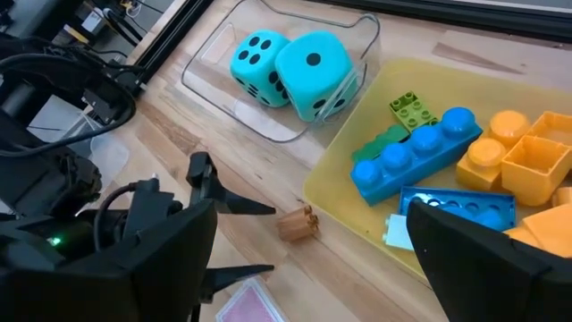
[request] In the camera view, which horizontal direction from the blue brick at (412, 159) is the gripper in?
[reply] Left
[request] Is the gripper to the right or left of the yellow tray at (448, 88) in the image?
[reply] Left
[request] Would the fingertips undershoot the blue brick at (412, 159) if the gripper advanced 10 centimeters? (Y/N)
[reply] Y
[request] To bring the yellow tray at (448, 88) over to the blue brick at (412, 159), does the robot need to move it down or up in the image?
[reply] Down
